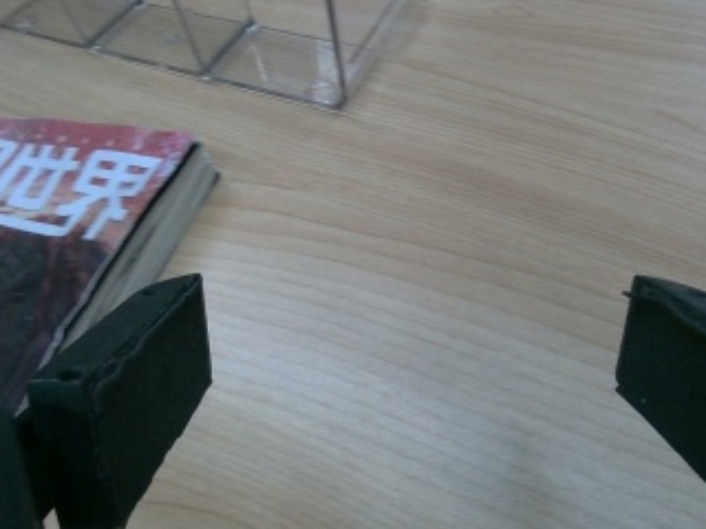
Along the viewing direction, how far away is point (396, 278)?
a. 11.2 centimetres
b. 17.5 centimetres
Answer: b
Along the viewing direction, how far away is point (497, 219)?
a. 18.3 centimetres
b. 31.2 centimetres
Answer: a
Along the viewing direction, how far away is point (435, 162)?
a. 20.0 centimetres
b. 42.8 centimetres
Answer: a
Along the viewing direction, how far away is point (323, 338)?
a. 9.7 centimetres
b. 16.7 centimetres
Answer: b
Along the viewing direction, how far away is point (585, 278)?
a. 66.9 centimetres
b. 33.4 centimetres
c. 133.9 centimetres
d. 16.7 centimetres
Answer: d
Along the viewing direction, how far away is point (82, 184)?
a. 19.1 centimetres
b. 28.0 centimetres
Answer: a
